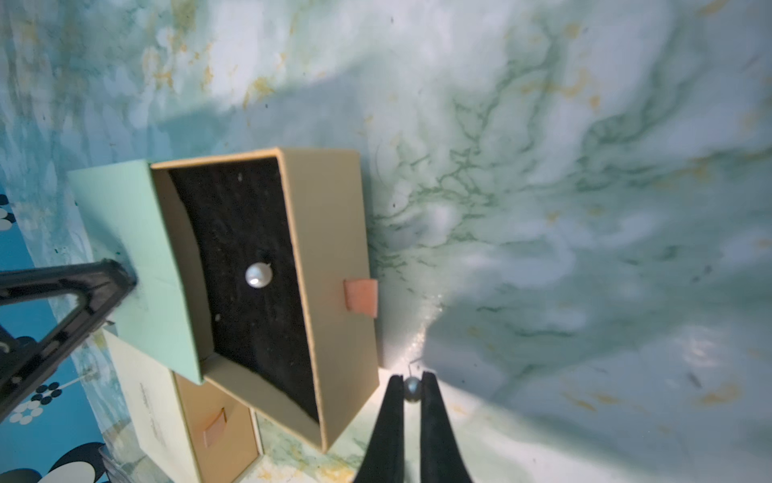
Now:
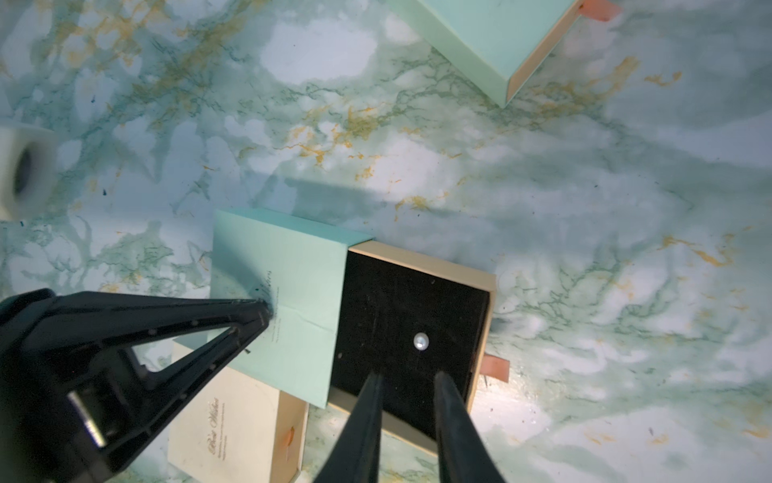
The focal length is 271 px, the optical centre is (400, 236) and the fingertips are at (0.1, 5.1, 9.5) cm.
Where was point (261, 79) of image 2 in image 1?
[108, 14]
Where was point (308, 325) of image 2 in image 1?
[159, 283]
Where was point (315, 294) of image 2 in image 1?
[149, 242]
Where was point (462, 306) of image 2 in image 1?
[277, 202]
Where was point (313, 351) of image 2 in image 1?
[170, 315]
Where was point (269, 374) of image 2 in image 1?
[154, 349]
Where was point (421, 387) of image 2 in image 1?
[285, 342]
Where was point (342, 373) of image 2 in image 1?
[225, 339]
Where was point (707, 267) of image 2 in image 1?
out of view
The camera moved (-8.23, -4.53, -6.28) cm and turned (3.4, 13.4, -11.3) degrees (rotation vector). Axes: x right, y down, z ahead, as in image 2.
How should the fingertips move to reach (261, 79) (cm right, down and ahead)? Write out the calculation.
In image 1: (108, 14)
Lens distortion: small
Corrected for the turn = (108, 14) rotated by (-3.4, -13.4, 11.3) degrees = (22, -99)
Disparity in x = 22 - 261 = -239 px
Pixels from centre = 22 - 400 = -378 px
Depth = (focal length * move right - pixels from centre * move ahead) / disparity = (271 * (-8.23) - (-378) * (-6.28)) / (-239) = (-2230.33 - 2373.84) / (-239) = -4604.17 / (-239) = 19.3 cm
Right of the camera ~ -10.0 cm
Down from the camera ~ -10.6 cm
From the fingertips = (right, down, depth) - fingertips = (-10.0, -10.6, 19.3) - (0.1, 5.1, 9.5) = (-10.1, -15.7, 9.8) cm
Between the fingers? no
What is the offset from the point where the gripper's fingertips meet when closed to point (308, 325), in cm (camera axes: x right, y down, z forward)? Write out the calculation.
In image 1: (159, 283)
Lens distortion: small
Corrected for the turn = (159, 283) rotated by (-3.4, -13.4, 11.3) degrees = (1, 246)
Disparity in x = 1 - 308 = -307 px
Pixels from centre = 1 - 400 = -399 px
Depth = (focal length * move right - pixels from centre * move ahead) / disparity = (271 * (-8.23) - (-399) * (-6.28)) / (-307) = (-2230.33 - 2505.72) / (-307) = -4736.05 / (-307) = 15.4 cm
Right of the camera ~ -5.3 cm
Down from the camera ~ 4.7 cm
From the fingertips = (right, down, depth) - fingertips = (-5.3, 4.7, 15.4) - (0.1, 5.1, 9.5) = (-5.4, -0.4, 5.9) cm
Between the fingers? no
